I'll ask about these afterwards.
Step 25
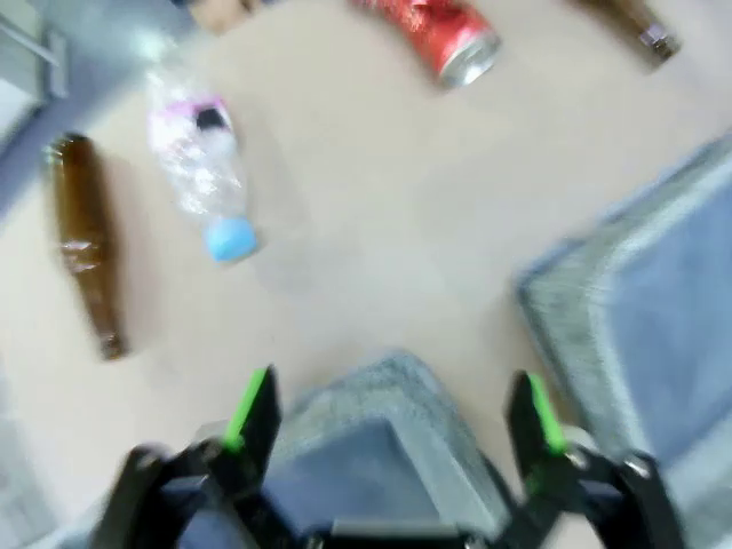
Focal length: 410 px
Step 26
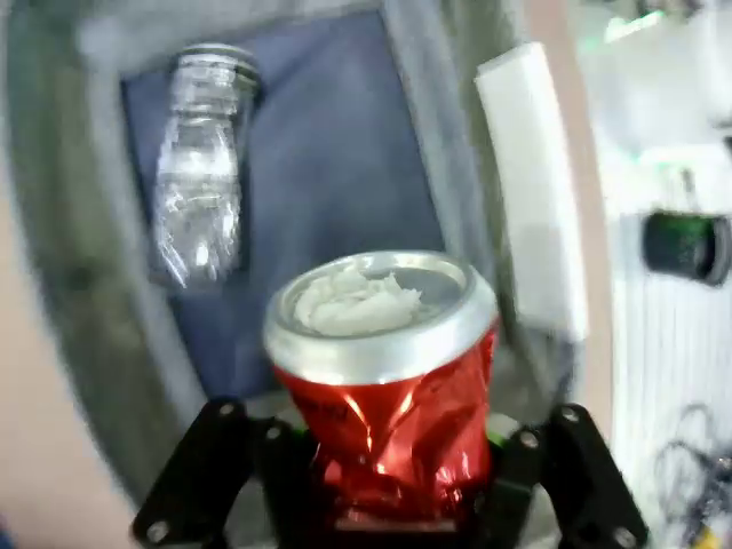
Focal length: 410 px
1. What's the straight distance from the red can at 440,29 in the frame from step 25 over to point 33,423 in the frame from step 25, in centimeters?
approx. 51.9 cm
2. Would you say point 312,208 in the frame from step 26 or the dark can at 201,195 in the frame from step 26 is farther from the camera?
point 312,208 in the frame from step 26
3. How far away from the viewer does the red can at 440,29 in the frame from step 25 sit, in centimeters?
approx. 23.4 cm
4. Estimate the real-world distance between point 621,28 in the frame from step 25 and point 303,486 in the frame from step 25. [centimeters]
approx. 44.0 cm
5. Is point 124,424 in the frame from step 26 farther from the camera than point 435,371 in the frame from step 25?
nope
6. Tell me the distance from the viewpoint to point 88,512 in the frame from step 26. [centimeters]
approx. 25.2 cm
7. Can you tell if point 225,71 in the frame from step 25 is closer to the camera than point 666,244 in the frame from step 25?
nope
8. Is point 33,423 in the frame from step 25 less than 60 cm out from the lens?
yep
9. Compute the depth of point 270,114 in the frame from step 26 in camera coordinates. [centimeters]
approx. 21.7 cm
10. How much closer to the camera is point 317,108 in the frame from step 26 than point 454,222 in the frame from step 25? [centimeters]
5.0 cm
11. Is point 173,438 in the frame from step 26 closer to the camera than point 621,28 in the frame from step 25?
yep
